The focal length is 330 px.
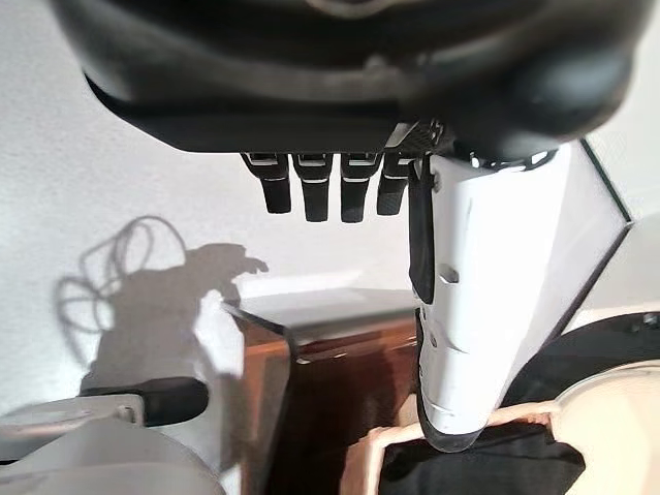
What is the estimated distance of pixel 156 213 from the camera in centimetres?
58.9

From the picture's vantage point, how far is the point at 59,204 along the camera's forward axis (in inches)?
21.02

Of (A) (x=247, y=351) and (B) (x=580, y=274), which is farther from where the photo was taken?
(B) (x=580, y=274)

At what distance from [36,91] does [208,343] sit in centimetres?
50.5

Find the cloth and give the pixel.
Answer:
(484,466)

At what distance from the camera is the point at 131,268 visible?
555 millimetres

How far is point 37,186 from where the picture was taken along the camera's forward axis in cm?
52.7

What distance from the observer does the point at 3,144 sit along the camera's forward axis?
522 mm

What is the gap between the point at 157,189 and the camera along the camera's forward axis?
59.9 cm

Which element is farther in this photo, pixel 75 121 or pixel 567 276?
pixel 567 276

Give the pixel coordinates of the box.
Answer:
[330,402]

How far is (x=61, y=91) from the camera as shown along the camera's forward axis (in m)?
0.574

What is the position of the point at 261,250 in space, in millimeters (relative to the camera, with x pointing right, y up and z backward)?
(-132, -6, -652)

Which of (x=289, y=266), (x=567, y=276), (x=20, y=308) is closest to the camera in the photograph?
(x=20, y=308)

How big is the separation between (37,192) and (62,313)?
19.1 cm

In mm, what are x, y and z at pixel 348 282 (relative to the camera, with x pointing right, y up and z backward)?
(40, -75, -717)

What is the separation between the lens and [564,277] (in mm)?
1052

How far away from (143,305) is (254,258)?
0.196m

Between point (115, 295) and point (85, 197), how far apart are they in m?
0.166
